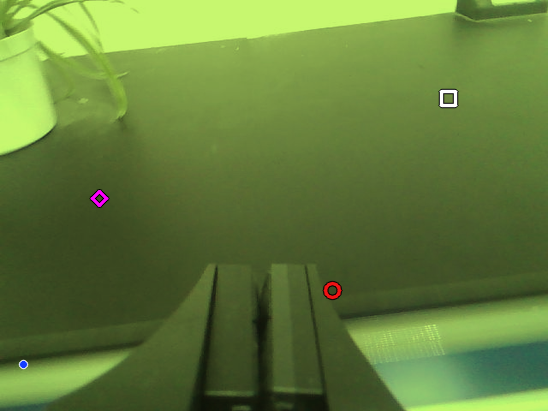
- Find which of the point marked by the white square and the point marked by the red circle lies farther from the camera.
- the point marked by the white square
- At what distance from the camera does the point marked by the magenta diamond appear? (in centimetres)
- approx. 42.3 centimetres
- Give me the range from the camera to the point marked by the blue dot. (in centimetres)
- approx. 26.7 centimetres
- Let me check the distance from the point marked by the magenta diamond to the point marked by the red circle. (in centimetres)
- approx. 25.7 centimetres
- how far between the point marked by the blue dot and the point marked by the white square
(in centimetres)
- approx. 51.5 centimetres
